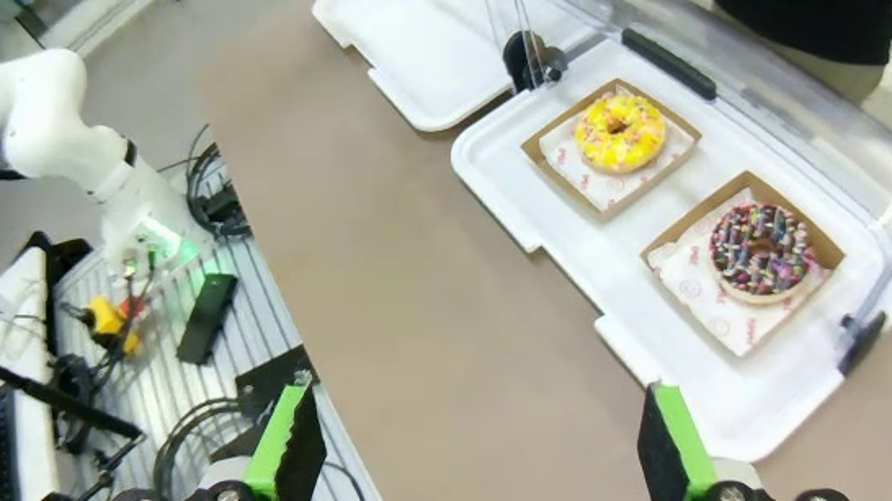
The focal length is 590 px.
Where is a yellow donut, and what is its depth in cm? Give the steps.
Location: (619, 134)
Edges: (575, 133), (665, 133)
Apparent size = 665 − 575 = 90 px
Physical size ≈ 9.5 cm
Depth = focal length × physical size ÷ apparent size = 590 × 9.5 ÷ 90 = 62.3 cm
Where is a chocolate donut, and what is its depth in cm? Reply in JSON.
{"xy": [762, 248], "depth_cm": 45.8}
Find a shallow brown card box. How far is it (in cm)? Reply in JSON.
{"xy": [533, 147], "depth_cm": 61.7}
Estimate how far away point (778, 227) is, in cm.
46.1
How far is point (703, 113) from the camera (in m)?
0.585
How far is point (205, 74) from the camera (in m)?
1.005
